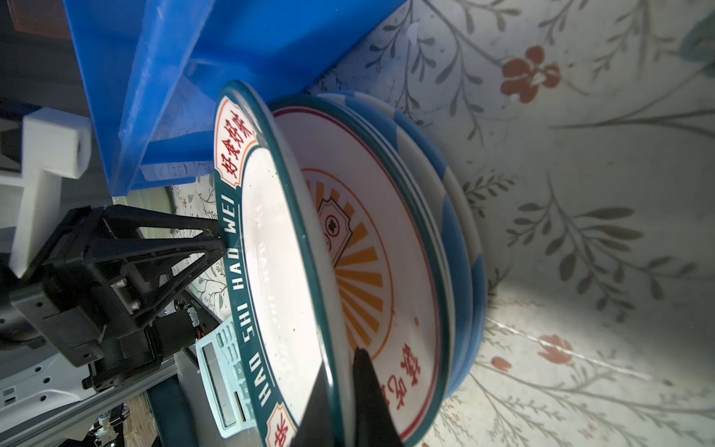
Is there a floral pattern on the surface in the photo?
Yes, there is.
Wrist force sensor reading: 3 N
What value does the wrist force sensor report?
The wrist force sensor reports 3 N.
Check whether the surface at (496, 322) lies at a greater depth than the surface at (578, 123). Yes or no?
yes
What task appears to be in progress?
A robot appears to be handling a plate from a group of stacked plates.
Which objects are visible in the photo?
Plates, a blue plastic container, a floral-patterned surface and robotic grippers.
